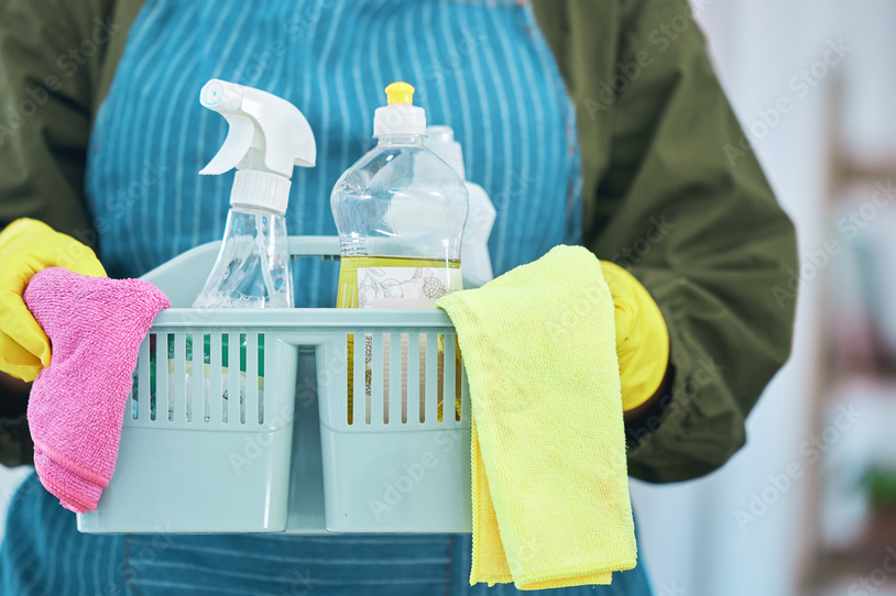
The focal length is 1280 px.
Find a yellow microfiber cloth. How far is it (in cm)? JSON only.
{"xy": [546, 423], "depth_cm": 78.7}
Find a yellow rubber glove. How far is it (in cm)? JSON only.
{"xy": [9, 288], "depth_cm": 88.6}
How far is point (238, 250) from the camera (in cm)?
91.7
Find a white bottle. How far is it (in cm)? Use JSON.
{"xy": [474, 207], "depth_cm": 104.4}
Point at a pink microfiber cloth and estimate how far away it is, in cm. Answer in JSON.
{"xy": [84, 376], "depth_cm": 79.0}
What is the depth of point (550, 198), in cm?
114.6
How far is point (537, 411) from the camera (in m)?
0.786
